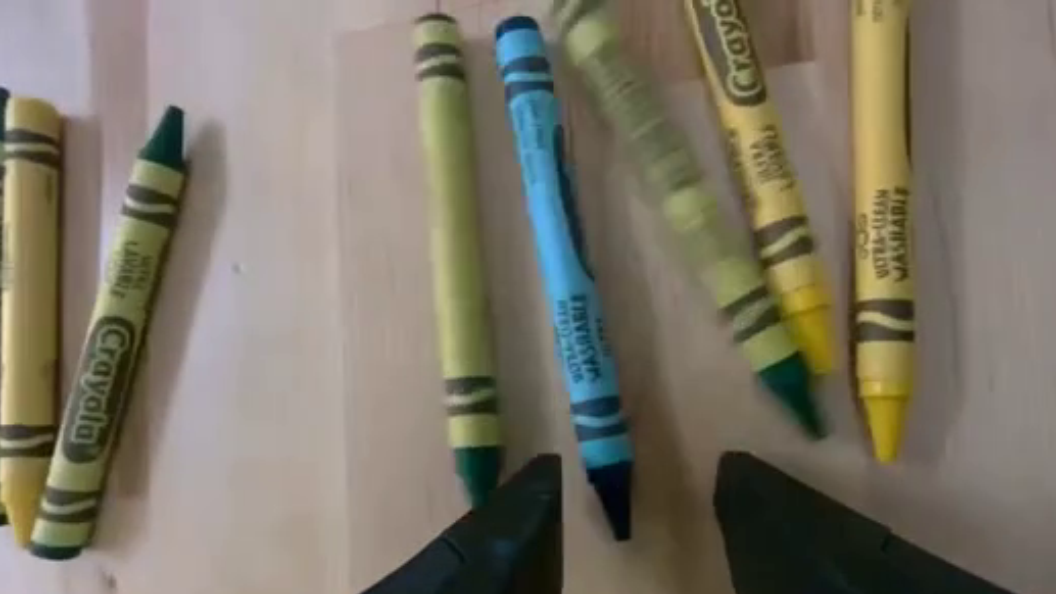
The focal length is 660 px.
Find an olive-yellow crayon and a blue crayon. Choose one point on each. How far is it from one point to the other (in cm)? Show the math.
Olive-yellow crayon: at (152, 196), depth ≈ 12.0 cm
Blue crayon: at (519, 43), depth ≈ 10.5 cm
Offset in the image plane ≈ 7.2 cm
Depth offset = 12.0 - 10.5 = 1.5 cm
Distance = √(offset in the image plane² + depth offset²) = √(7.2² + 1.5²) = 7.4 cm
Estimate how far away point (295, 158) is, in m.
0.121
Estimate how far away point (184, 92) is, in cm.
12.6
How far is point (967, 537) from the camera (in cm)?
9.6
